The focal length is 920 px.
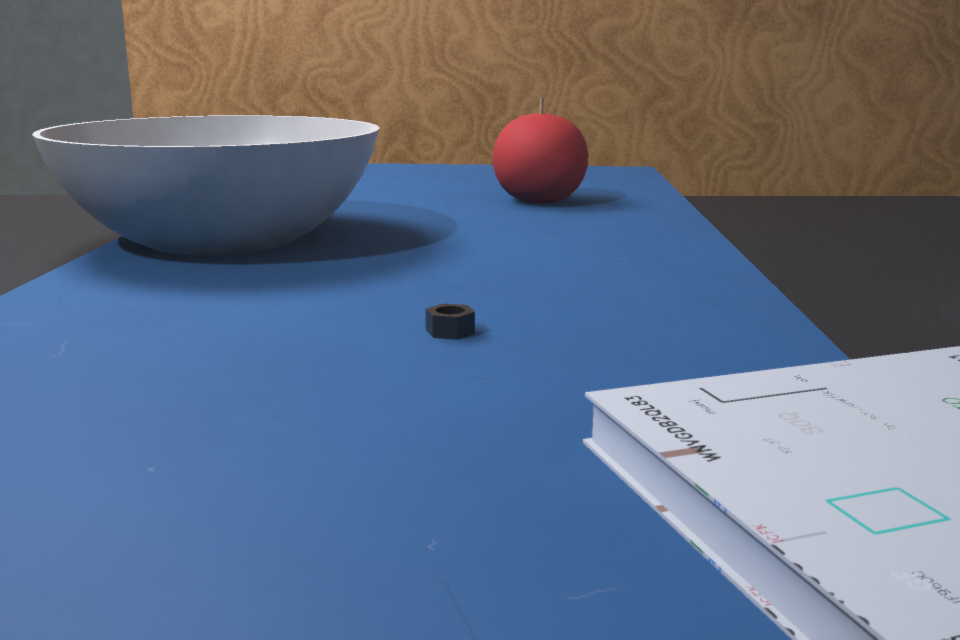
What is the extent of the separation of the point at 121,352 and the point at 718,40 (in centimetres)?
80.7

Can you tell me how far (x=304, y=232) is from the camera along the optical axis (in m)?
0.469

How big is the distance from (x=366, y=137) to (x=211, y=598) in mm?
310

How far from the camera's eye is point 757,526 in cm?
17.6

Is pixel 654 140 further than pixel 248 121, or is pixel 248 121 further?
pixel 654 140

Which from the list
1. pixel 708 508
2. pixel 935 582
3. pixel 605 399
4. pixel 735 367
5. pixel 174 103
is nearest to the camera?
pixel 935 582

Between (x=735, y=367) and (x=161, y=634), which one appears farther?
(x=735, y=367)

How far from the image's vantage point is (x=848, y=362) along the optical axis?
266 mm

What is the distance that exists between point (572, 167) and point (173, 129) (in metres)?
0.240

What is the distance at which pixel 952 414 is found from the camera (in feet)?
0.751

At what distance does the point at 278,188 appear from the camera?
420mm

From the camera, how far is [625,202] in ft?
2.002

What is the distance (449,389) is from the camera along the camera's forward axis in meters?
0.283

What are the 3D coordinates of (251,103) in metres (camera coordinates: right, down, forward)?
(-0.239, -0.227, 0.968)

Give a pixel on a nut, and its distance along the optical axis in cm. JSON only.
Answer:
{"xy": [450, 321], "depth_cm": 32.8}

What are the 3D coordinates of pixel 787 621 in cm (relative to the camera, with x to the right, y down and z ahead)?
(5.6, 5.5, 16.9)

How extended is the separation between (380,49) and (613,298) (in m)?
0.653

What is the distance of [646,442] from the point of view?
0.212m
